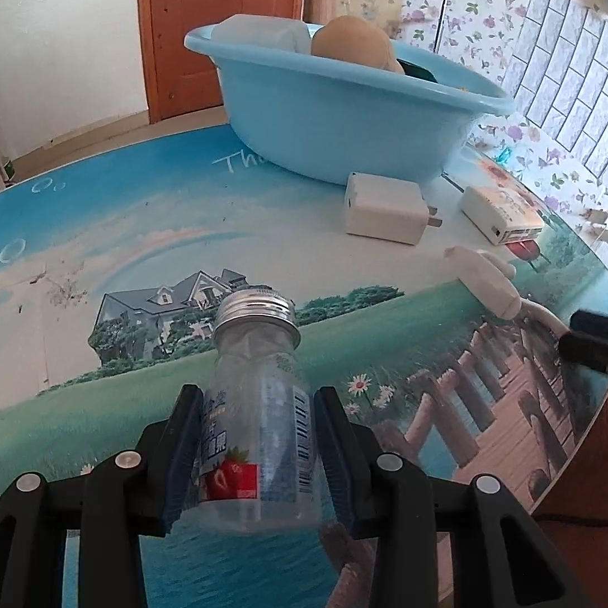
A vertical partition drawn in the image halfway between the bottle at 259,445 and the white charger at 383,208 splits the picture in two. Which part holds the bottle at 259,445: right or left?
Left.
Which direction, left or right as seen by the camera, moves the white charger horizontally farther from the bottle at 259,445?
Right.
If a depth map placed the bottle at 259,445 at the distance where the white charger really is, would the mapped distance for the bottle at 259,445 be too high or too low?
Too high.
